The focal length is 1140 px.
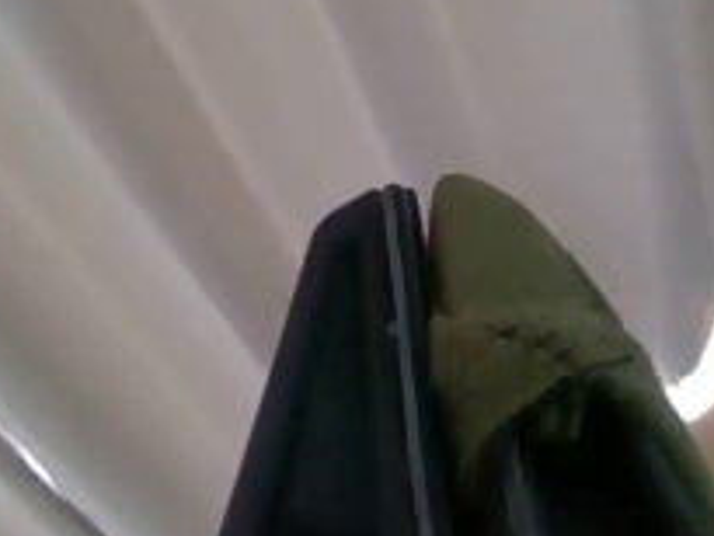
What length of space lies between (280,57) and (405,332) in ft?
2.359

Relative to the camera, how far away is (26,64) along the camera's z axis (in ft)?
2.302

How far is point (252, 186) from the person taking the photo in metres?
0.895

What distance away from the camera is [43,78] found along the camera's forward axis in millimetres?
709

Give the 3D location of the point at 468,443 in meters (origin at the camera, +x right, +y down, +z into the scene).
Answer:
(0.009, 0.014, 0.094)

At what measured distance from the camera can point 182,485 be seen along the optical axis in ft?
3.415

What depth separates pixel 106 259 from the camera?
0.856 metres

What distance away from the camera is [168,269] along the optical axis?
2.789ft

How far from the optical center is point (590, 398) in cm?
9.6

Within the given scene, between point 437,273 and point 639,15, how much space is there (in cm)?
84.3

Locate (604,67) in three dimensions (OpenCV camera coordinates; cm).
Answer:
(19.7, -16.2, 92.7)

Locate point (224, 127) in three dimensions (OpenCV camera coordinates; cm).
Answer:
(-10.0, -10.6, 85.2)

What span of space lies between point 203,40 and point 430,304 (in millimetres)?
713

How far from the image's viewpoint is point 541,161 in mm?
984

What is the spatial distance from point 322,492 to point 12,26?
0.648 metres

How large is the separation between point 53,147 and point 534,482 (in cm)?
71.1

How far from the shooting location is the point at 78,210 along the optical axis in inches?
32.07

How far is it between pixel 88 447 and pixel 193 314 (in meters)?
0.154
